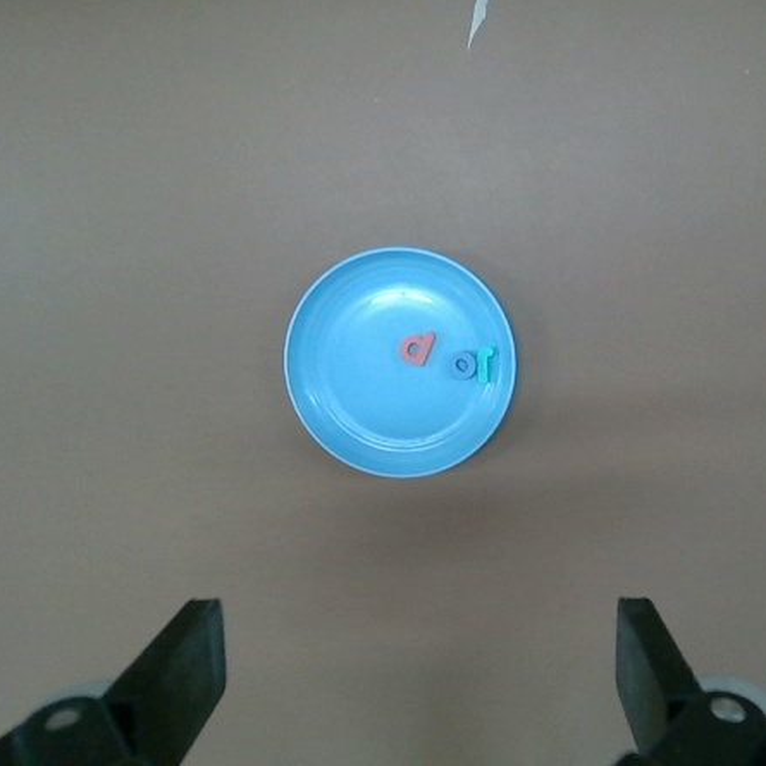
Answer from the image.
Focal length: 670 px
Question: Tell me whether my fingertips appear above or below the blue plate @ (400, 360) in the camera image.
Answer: below

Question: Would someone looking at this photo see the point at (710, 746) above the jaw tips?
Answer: no

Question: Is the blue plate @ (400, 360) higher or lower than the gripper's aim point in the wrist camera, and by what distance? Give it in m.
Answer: up: 0.025 m

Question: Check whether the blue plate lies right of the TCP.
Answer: no

